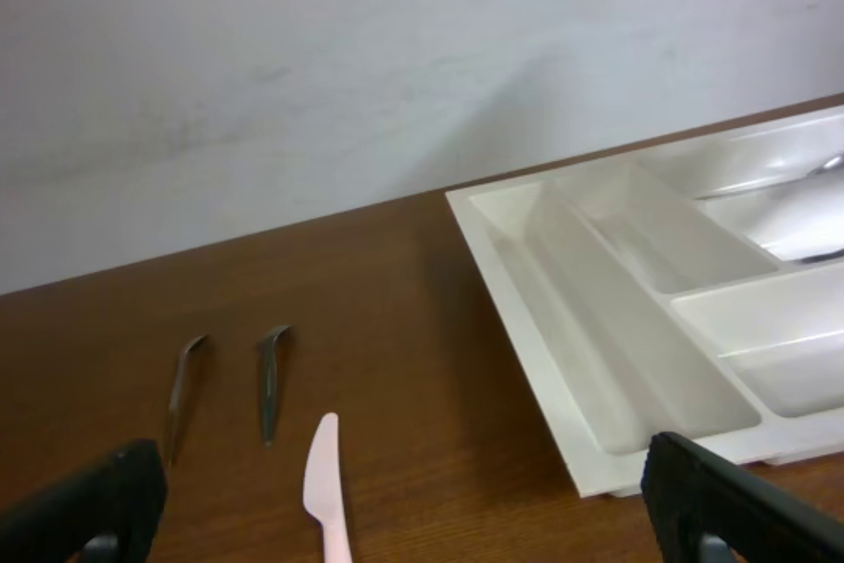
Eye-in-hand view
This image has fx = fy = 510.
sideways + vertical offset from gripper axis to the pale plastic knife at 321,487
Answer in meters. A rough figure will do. Move 0.05 m to the left and 0.16 m down.
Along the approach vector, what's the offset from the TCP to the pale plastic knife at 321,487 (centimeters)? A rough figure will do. I'd say 14 cm.
